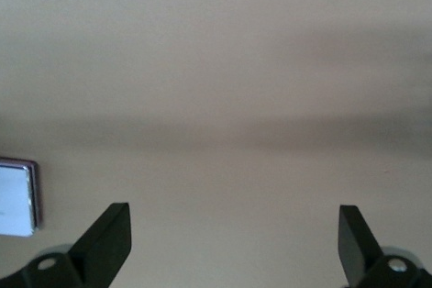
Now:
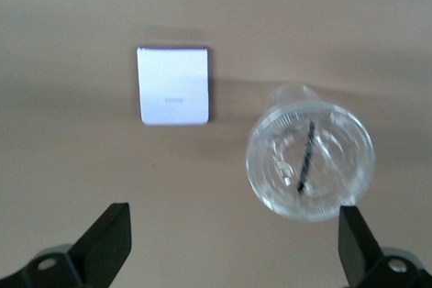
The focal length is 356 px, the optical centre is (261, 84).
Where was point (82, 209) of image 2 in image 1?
[301, 227]
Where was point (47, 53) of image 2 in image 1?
[258, 46]
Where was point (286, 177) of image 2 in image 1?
out of view
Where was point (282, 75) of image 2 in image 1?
out of view
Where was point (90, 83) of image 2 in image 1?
[310, 75]
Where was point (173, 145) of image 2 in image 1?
[414, 141]
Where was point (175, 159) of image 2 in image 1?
[416, 157]
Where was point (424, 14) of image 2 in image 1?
out of view
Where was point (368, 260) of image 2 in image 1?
on the gripper
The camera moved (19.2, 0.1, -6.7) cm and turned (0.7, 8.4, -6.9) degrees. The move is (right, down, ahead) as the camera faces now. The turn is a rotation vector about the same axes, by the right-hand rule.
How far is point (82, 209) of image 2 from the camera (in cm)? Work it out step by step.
Match in image 1: (301, 227)
Lens distortion: small
Corrected for the turn = (301, 227) rotated by (-0.7, -8.4, 6.9) degrees = (231, 232)
Disparity in x = 231 - 82 = 149 px
Pixels from centre = 231 - 261 = -30 px
Depth = (focal length × move right - pixels from centre × move ahead) / disparity = (356 × 19.2 - (-30) × (-6.7)) / 149 = (6835.2 - 201) / 149 = 6634.2 / 149 = 44.5 cm
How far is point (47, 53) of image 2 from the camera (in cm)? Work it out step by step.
Match in image 1: (258, 46)
Lens distortion: small
Corrected for the turn = (258, 46) rotated by (-0.7, -8.4, 6.9) degrees = (210, 47)
Disparity in x = 210 - 47 = 163 px
Pixels from centre = 210 - 261 = -51 px
Depth = (focal length × move right - pixels from centre × move ahead) / disparity = (356 × 19.2 - (-51) × (-6.7)) / 163 = (6835.2 - 341.7) / 163 = 6493.5 / 163 = 39.8 cm
